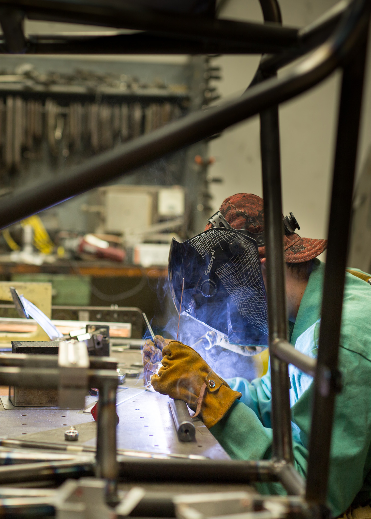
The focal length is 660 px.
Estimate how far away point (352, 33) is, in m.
0.768
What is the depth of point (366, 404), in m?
1.224
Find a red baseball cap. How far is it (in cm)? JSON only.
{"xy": [254, 223], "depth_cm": 150.1}
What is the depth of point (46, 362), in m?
0.873
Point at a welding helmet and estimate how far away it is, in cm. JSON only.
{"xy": [222, 282], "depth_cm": 143.4}
